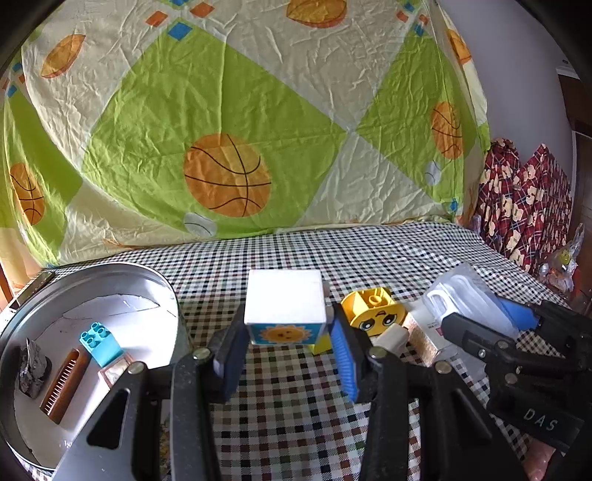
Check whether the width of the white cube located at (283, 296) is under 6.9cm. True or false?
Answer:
true
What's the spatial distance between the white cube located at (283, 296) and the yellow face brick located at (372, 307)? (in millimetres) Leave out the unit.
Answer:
131
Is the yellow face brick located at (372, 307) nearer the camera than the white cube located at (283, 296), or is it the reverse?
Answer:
white cube
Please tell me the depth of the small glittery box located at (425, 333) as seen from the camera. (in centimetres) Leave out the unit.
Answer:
17.7
